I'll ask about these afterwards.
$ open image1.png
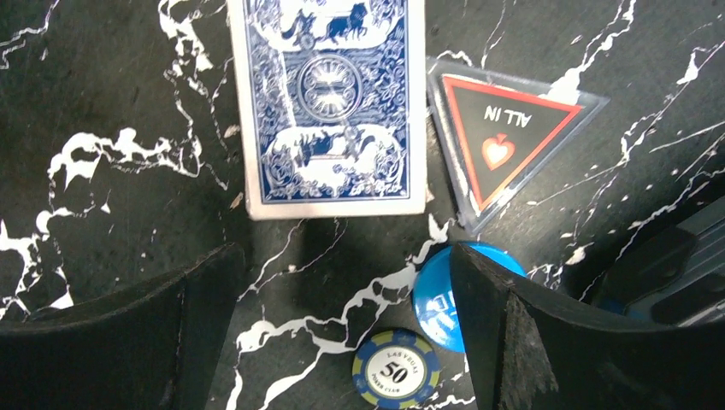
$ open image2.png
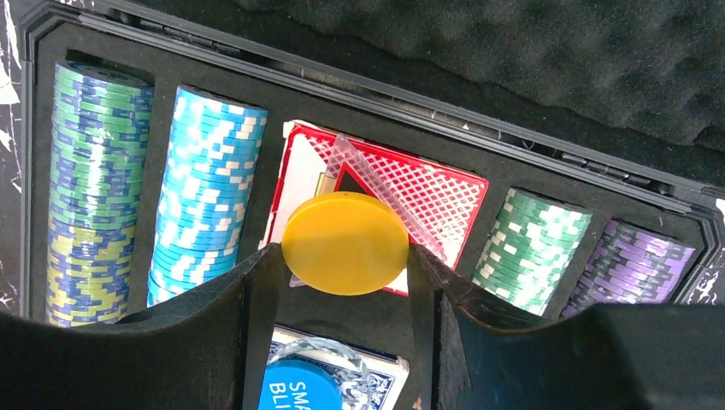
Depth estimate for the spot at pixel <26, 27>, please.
It's 15.6 centimeters away.

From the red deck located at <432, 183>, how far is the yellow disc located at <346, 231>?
It comes to 4.5 centimeters.

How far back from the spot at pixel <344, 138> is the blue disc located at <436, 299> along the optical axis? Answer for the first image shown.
Depth difference is 2.5 centimeters.

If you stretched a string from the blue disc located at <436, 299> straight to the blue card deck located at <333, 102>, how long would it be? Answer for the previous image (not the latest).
Estimated: 9.1 centimeters.

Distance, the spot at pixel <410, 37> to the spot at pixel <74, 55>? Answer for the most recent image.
Close to 14.5 centimeters.

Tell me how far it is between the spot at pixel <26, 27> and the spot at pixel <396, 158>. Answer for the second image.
The distance is about 16.7 centimeters.

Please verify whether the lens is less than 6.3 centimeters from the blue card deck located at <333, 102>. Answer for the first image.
No.

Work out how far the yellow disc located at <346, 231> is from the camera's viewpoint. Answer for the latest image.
Looks like 14.4 centimeters.

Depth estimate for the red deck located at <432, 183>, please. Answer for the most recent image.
Approximately 16.2 centimeters.

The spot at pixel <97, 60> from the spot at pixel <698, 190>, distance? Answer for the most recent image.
The distance is about 27.2 centimeters.

